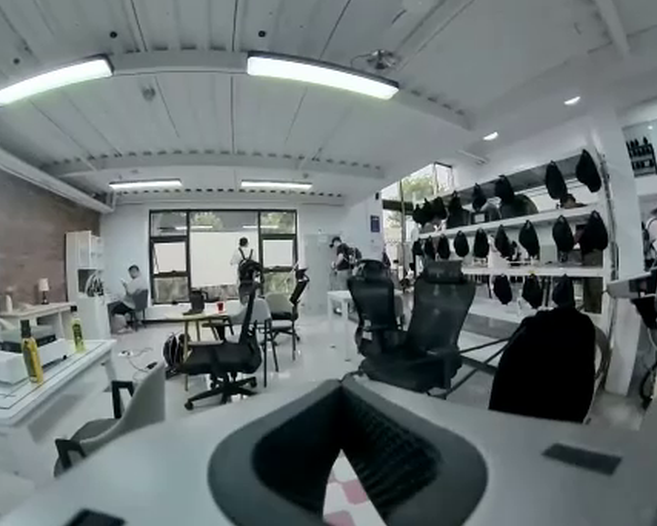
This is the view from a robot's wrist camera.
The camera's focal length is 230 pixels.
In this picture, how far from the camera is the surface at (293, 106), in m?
2.31
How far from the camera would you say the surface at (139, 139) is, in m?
2.39
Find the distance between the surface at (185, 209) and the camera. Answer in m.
4.28
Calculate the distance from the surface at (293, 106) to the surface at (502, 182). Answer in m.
2.25
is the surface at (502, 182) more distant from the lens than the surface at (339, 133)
No.
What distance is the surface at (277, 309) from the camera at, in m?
2.97
